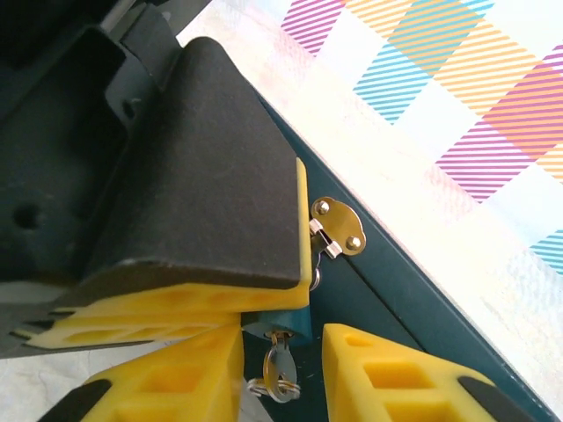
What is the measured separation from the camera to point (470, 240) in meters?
0.405

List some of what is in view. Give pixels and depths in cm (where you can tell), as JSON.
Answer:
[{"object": "key", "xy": [280, 362], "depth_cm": 9.3}, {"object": "small ring", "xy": [261, 389]}]

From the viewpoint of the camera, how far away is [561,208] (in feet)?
1.459

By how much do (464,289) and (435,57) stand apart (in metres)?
0.320

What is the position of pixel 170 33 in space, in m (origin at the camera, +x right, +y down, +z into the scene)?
(-0.022, -0.037, 0.070)

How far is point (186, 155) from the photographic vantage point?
0.168ft

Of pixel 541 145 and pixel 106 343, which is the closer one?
pixel 106 343

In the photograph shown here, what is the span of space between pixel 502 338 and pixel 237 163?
0.357 m

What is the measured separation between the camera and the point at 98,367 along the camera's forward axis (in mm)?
166

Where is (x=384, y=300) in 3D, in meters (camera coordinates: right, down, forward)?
(0.035, 0.028, 0.111)

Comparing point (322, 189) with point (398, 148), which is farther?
point (398, 148)

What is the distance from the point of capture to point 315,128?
40.8cm

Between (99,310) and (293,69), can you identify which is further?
(293,69)

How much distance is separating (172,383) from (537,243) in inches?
21.85

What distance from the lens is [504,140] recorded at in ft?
1.498

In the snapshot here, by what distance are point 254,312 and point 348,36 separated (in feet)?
1.794

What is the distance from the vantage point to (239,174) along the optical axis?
0.061 m

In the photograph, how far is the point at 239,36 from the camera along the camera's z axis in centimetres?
48.0
